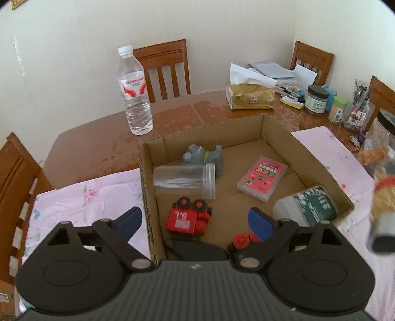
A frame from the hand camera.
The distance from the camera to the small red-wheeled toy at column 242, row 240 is 7.8 in.
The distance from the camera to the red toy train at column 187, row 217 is 8.8 in.
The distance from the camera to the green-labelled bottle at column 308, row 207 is 7.9 in.
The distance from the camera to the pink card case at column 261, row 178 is 10.9 in.
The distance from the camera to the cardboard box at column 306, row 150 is 9.8 in.
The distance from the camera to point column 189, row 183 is 10.0 in.
